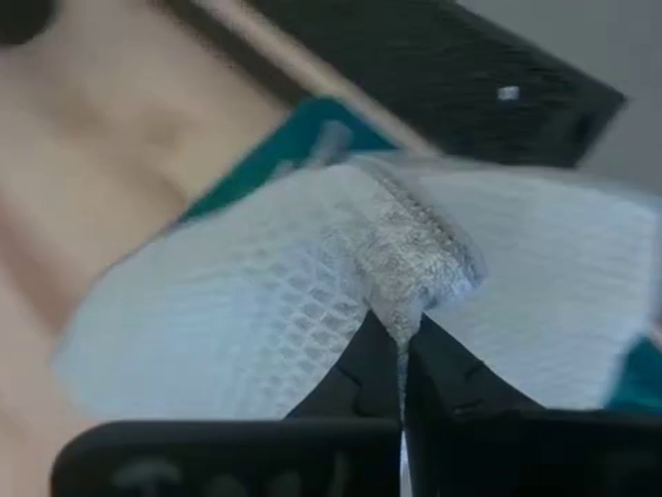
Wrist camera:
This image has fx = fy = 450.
Figure out whether pixel (305, 73) or pixel (377, 383) is nearer the camera. pixel (377, 383)
depth of pixel (237, 343) 16.4 cm
pixel (352, 185) or pixel (25, 224) nearer to camera pixel (352, 185)
Could you estimate how far pixel (564, 116) is from the camera? 61.0 cm
need distance pixel (148, 118) to pixel (305, 73) 12.6 cm
So how far is pixel (352, 185) from pixel (25, 224)? 29.2 cm
